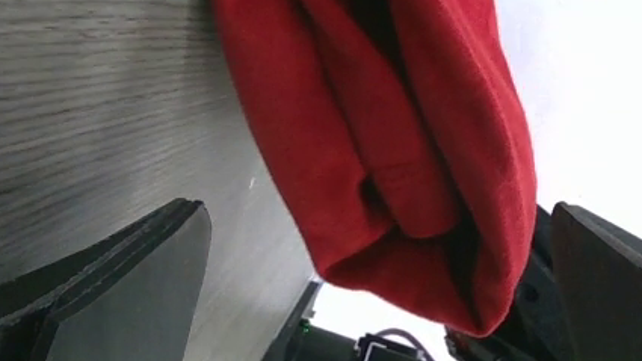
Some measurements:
The estimated depth of the red fabric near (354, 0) from the camera is 153 mm.
